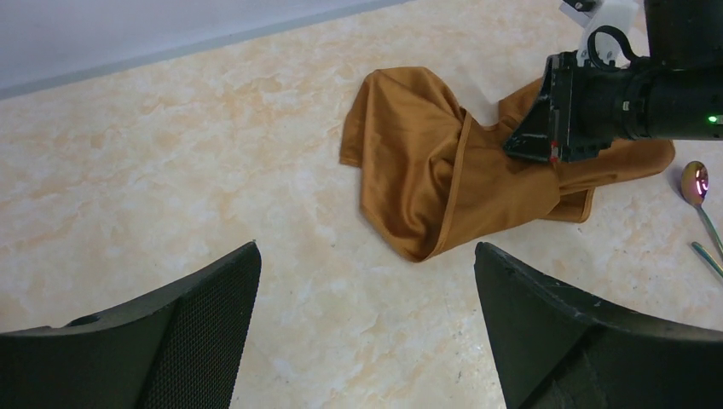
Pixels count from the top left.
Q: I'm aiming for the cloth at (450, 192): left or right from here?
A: right
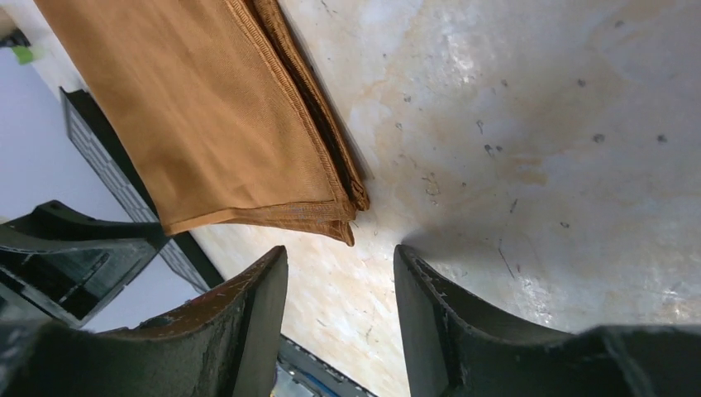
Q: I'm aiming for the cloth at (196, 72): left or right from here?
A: left
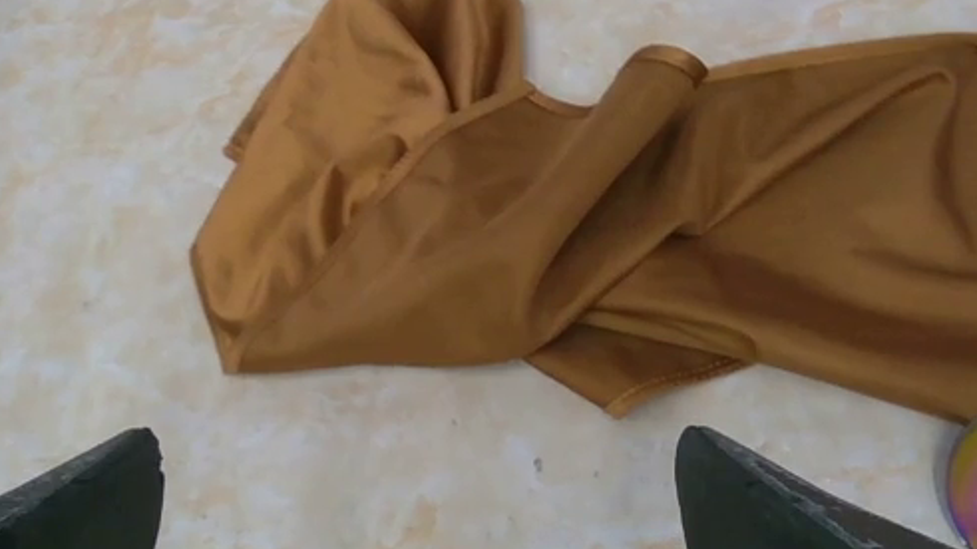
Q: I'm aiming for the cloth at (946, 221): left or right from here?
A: right
